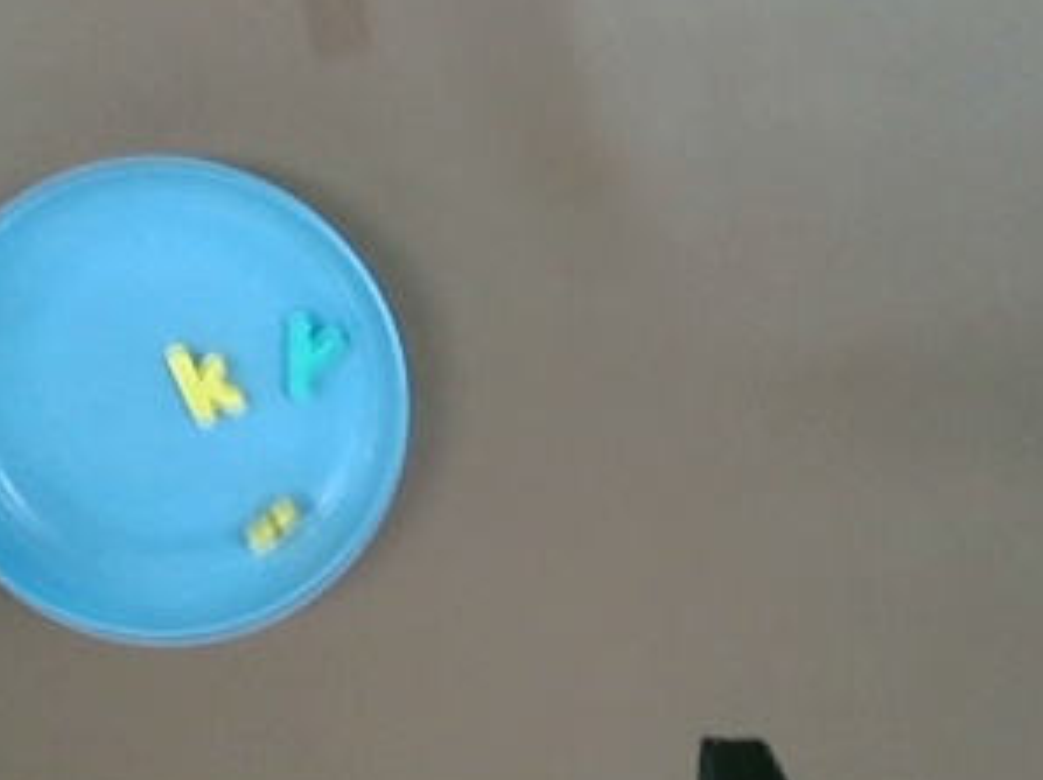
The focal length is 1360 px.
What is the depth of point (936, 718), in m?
0.59
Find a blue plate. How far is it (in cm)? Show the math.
Location: (78, 477)
Edge pixels: (161, 159), (161, 641)
Span in pixels = 641 - 159 = 482 px
Real span ≈ 19.8 cm
Depth = focal length × real span / span in pixels = 1360 × 19.8 / 482 = 55.9 cm
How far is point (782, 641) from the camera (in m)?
0.59
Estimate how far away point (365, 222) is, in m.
0.56
